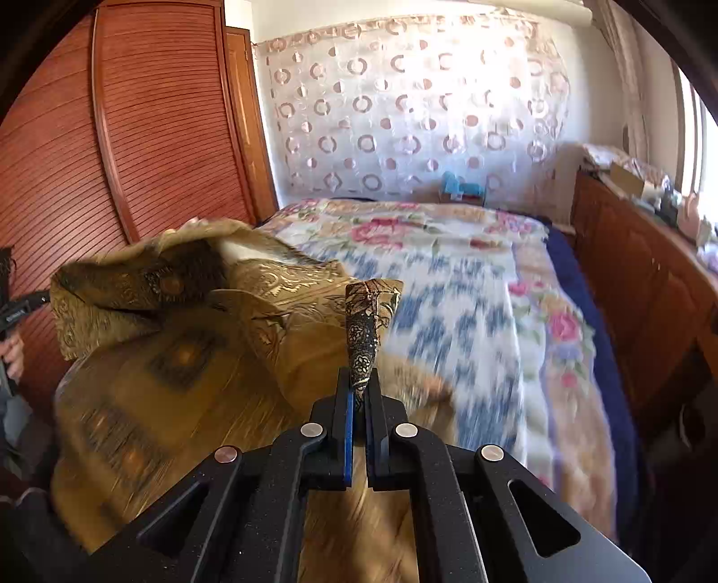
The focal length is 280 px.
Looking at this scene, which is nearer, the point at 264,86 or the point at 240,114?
the point at 240,114

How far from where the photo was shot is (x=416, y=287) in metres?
0.31

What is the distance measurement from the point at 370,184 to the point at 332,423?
201.2 cm

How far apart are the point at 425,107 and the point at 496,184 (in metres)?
0.69

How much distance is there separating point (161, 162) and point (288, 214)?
0.66 metres

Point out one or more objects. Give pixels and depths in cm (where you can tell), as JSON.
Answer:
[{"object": "wooden wardrobe", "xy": [148, 130], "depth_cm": 63.2}, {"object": "bed", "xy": [471, 287], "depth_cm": 29.7}, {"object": "gold patterned cloth", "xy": [189, 359]}]

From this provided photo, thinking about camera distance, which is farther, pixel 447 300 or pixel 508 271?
pixel 508 271

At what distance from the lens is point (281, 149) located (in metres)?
1.86

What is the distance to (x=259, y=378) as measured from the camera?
0.693ft

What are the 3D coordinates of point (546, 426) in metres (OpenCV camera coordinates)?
(0.335, 0.211, 0.374)

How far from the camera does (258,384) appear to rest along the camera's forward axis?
207 millimetres

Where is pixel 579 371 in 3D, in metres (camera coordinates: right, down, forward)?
(0.479, 0.139, 0.444)

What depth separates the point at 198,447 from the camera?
0.16 metres

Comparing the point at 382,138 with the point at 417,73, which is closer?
the point at 417,73

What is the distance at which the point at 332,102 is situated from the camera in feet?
5.04

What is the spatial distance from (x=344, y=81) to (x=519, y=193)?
1392 millimetres

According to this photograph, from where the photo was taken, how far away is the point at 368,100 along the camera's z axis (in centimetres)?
147.2

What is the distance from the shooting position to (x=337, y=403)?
87 millimetres
